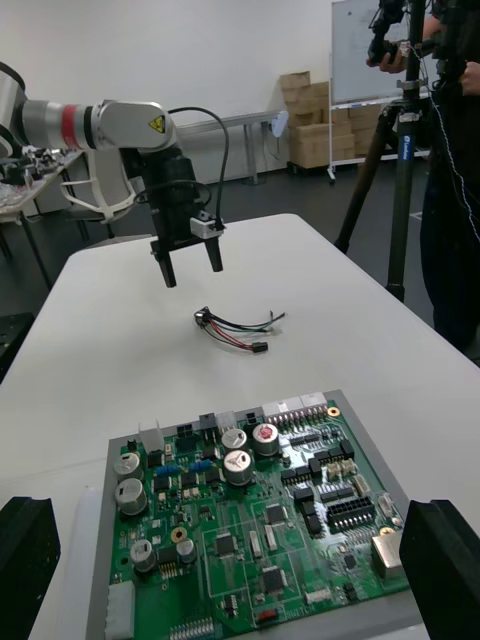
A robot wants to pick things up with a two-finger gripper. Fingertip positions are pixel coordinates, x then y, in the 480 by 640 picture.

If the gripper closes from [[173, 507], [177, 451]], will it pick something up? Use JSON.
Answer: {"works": false, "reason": "misses"}

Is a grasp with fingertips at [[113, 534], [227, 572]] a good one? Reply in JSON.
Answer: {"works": true}

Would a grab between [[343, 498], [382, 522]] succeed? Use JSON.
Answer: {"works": false, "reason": "slips"}

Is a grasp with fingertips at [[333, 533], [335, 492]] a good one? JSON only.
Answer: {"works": true}

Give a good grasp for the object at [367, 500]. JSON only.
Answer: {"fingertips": [[301, 544], [394, 483]]}

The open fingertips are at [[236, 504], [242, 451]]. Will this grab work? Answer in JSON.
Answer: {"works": false, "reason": "blocked"}

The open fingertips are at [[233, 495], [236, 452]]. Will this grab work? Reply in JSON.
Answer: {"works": false, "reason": "blocked"}

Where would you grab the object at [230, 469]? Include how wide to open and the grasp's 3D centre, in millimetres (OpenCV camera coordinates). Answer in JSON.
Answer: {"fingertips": [[216, 474], [263, 471]], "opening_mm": 32, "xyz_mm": [3, 103, 265]}

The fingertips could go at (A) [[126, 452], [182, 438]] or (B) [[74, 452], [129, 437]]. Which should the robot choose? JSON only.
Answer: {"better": "A", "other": "misses"}

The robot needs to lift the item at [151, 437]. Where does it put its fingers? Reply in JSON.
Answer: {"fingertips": [[121, 452], [186, 436]]}

